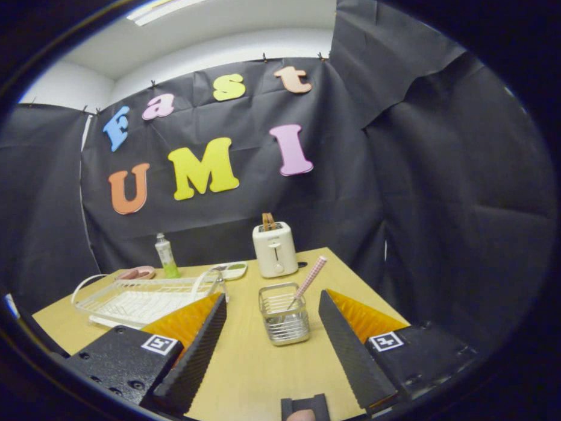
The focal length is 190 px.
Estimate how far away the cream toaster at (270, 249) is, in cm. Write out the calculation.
Real size: about 12.0 cm
Opposite edges: (256, 253), (294, 245)
Size in the image = sqrt((294 - 256)^2 + (253 - 245)^2) = 39 px
Distance = focal length * real size / size in the image = 190 * 12.0 / 39 = 58.5 cm
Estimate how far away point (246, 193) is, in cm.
88.3
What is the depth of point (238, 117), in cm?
85.9
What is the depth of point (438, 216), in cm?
49.7
